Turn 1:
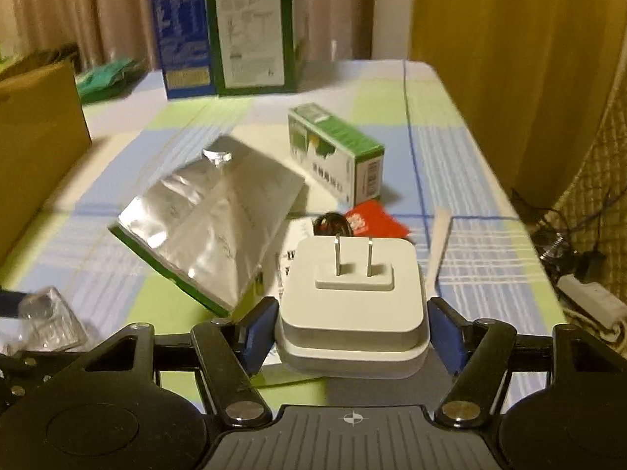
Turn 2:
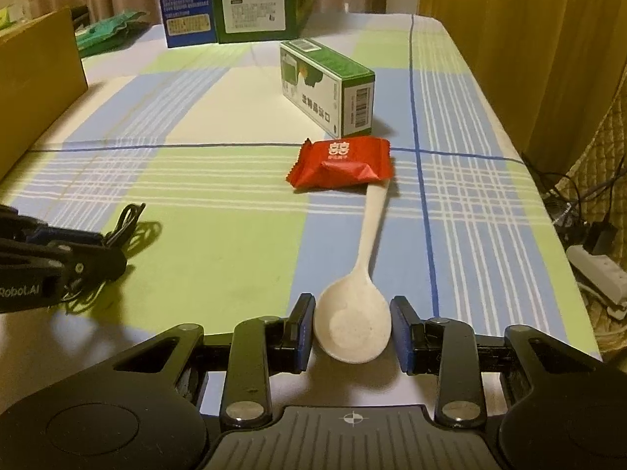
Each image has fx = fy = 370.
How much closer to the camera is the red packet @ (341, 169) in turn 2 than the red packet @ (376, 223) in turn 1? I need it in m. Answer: 0.040 m.
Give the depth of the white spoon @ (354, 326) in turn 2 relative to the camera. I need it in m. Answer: 0.150 m.
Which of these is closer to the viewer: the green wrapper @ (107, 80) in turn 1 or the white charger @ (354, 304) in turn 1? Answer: The white charger.
